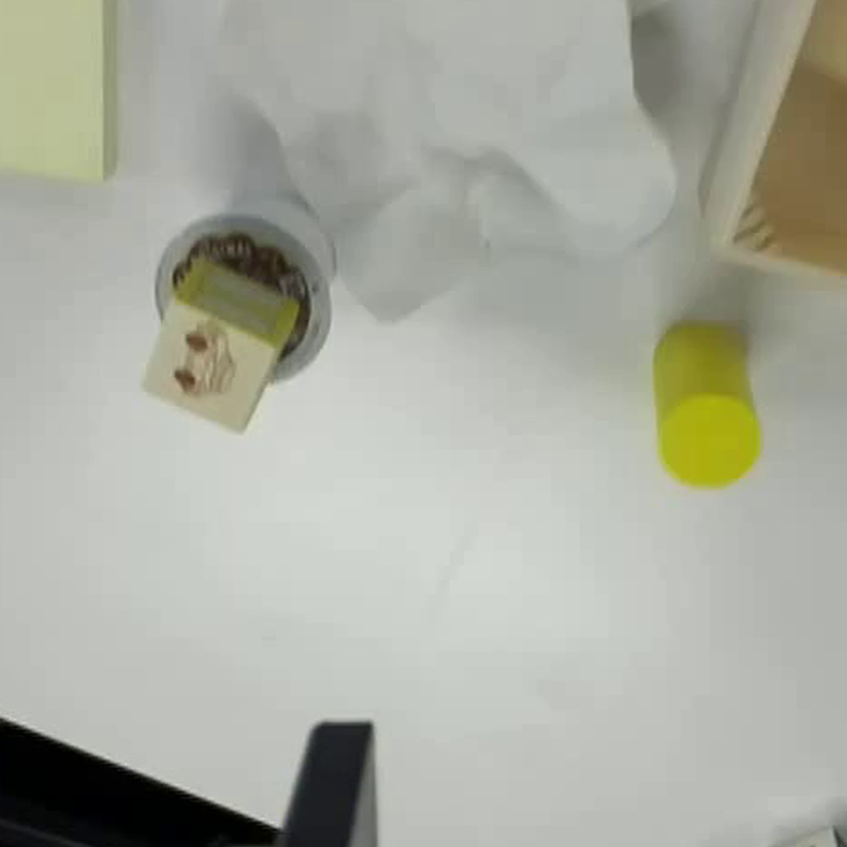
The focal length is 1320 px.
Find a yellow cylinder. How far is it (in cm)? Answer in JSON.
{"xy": [707, 419], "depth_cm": 37.4}
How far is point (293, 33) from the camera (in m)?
0.374
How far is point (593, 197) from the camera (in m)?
0.377
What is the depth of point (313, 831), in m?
0.130
